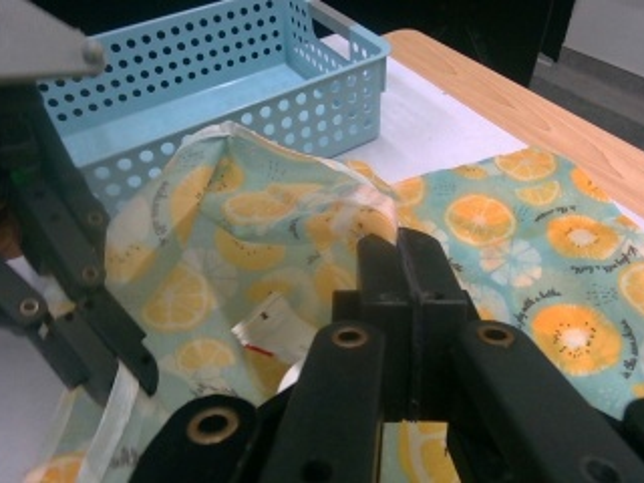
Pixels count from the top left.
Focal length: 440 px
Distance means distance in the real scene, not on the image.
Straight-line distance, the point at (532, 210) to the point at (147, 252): 25.9 cm.
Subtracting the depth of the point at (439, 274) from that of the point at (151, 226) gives 9.6 cm.
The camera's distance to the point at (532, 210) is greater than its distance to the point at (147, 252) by 12.5 cm.
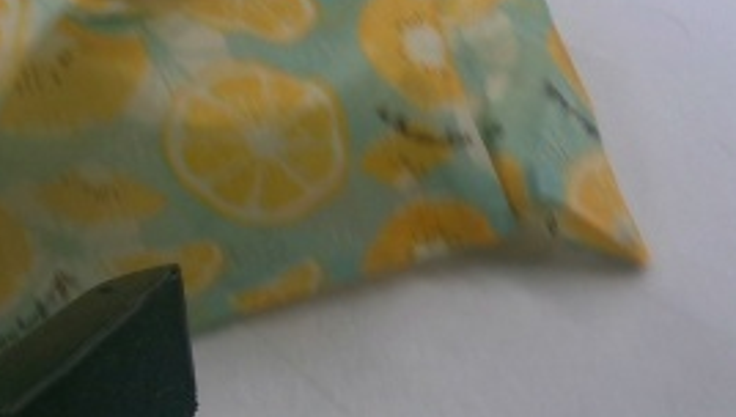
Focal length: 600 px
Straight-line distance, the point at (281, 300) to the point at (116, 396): 13.4 cm.
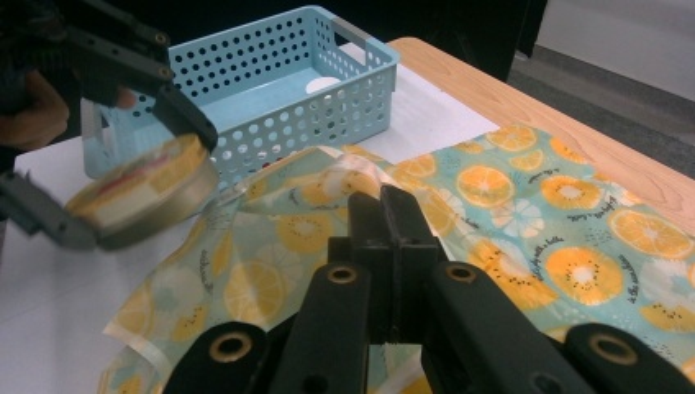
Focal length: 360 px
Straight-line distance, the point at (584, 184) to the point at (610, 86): 149.3 cm.
